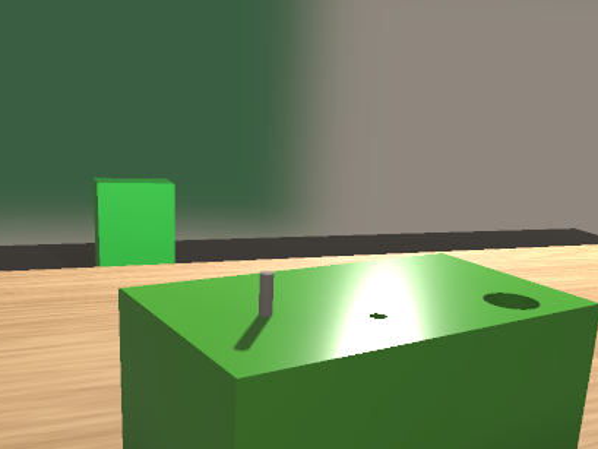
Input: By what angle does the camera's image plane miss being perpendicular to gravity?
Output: 79°
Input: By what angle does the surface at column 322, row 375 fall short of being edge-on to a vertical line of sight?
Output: 0°
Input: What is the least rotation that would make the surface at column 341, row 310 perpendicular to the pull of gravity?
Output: 0°
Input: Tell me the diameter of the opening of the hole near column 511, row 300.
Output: 2 cm
